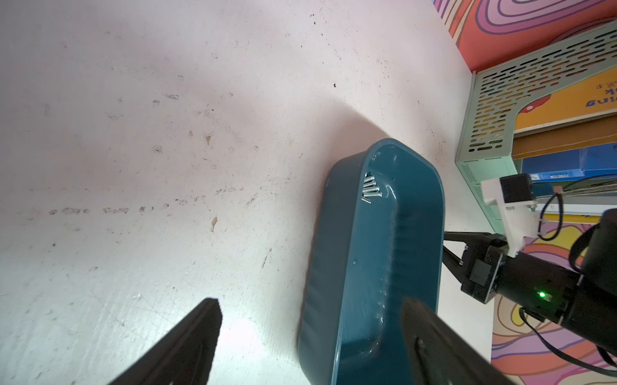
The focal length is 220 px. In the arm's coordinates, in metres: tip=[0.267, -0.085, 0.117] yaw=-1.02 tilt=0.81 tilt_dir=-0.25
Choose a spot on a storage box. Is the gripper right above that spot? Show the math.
Storage box: at (367, 267)
Where the gripper would land: (231, 261)
Error right in the picture ≈ 0.174 m
Error up in the picture ≈ -0.034 m
Picture right, in the arm's axes = (cos(yaw), sin(yaw)) = (cos(-1.02), sin(-1.02)) = (0.523, -0.852)
Picture up, in the arm's axes = (-sin(yaw), cos(yaw)) = (0.852, 0.523)
Move = error right · picture right + error up · picture up = 0.174 · (0.523, -0.852) + (-0.034) · (0.852, 0.523) = (0.062, -0.166) m
Target = tip + move = (0.267, -0.085) + (0.062, -0.166) = (0.329, -0.251) m
Distance to move = √(0.062² + (-0.166)²) = 0.177 m
Lined up (within 0.02 m)? 0.177 ≥ 0.02, so no
